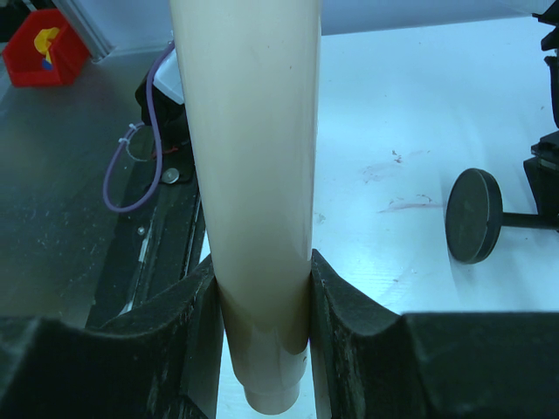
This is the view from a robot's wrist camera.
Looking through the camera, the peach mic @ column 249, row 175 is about 0.082 meters away.
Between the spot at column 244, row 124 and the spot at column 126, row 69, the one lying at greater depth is the spot at column 126, row 69.
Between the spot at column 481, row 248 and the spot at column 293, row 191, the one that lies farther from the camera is the spot at column 481, row 248.
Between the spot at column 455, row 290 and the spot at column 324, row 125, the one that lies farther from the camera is the spot at column 324, row 125.
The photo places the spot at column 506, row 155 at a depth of 0.487 meters.
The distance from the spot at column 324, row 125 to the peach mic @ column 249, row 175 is 0.510 meters.
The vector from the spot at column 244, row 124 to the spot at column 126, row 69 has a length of 0.782 meters.
